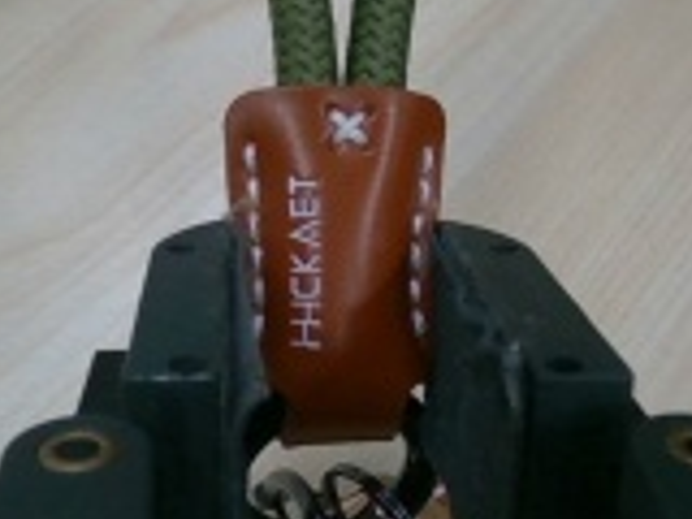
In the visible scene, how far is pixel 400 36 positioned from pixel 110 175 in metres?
0.10

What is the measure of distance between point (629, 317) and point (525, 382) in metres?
0.12

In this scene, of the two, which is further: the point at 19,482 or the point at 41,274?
the point at 41,274

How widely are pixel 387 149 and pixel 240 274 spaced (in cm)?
1.8

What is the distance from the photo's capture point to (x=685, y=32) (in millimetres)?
221

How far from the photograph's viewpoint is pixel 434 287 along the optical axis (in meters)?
0.09

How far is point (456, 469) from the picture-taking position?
3.51 inches

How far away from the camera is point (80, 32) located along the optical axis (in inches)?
7.68

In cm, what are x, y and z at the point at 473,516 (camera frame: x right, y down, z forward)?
(1.1, 2.3, 8.5)

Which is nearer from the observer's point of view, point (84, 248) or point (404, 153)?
point (404, 153)

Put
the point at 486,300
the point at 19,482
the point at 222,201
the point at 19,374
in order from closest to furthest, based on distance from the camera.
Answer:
the point at 19,482
the point at 486,300
the point at 19,374
the point at 222,201

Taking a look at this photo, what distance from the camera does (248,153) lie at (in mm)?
89

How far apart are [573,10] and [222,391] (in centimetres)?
17.2

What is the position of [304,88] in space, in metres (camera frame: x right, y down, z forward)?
(-0.004, -0.016, 0.087)

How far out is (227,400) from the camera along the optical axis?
0.07 meters

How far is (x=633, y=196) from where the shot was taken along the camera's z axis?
0.20 m

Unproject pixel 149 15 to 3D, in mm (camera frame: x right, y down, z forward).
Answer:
(-43, -53, 200)

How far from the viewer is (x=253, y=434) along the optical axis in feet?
0.29

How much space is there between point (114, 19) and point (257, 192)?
125 millimetres

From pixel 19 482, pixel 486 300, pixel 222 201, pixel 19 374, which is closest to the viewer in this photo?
pixel 19 482

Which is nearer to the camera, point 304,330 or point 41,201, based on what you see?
point 304,330

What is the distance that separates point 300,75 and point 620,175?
126 mm

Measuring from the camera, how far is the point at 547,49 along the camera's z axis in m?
0.21
